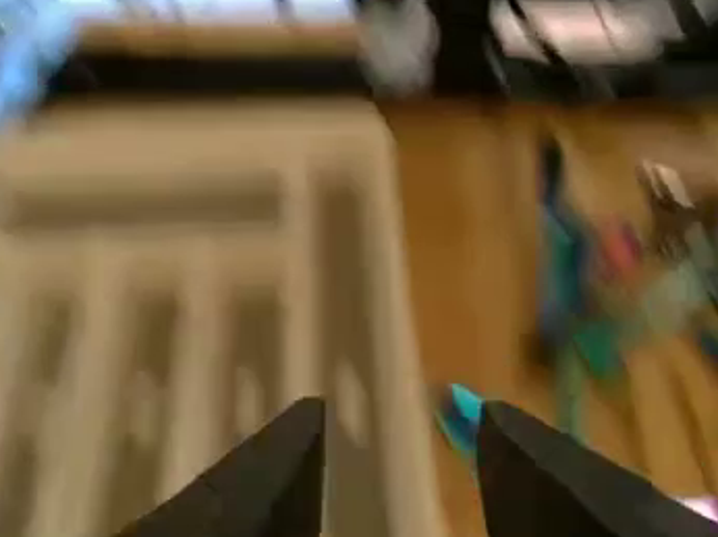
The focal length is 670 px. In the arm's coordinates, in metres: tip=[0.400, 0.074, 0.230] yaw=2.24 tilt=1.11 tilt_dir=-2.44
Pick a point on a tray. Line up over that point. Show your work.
Tray: pixel (88, 330)
Where the gripper would land: below the picture
Offset right in the picture ≈ -0.179 m
Offset up in the picture ≈ 0.212 m
Picture right, in the arm's axes = (cos(yaw), sin(yaw)) = (cos(2.24), sin(2.24)) = (-0.620, 0.784)
Picture up, in the arm's axes = (-sin(yaw), cos(yaw)) = (-0.784, -0.620)
Move = offset right × picture right + offset up × picture up = -0.179 × (-0.620, 0.784) + 0.212 × (-0.784, -0.620) = (-0.055, -0.272) m
New position = tip + move = (0.400, 0.074) + (-0.055, -0.272) = (0.345, -0.198) m
Length of the move = √((-0.055)² + (-0.272)²) = 0.278 m
Already lined up (within 0.02 m)? 0.278 ≥ 0.02, so no
